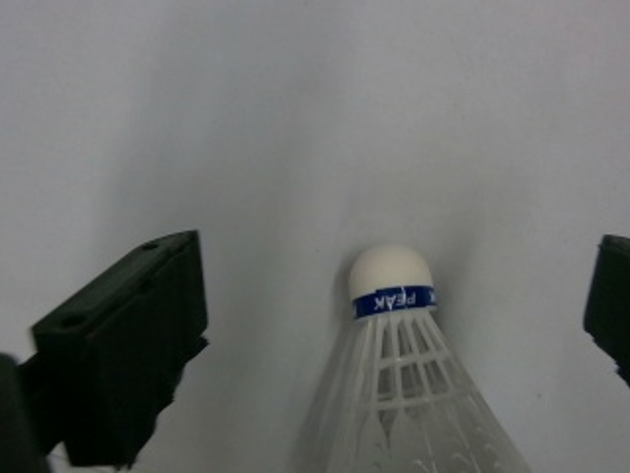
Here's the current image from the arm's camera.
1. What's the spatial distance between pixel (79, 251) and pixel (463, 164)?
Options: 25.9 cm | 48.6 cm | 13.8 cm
13.8 cm
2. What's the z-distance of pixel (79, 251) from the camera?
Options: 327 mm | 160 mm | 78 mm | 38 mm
160 mm
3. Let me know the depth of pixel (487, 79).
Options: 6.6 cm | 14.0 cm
14.0 cm
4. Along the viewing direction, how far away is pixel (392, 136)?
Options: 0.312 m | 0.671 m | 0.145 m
0.145 m
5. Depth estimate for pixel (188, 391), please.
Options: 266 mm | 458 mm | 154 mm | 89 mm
154 mm
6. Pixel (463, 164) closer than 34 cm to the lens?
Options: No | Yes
Yes
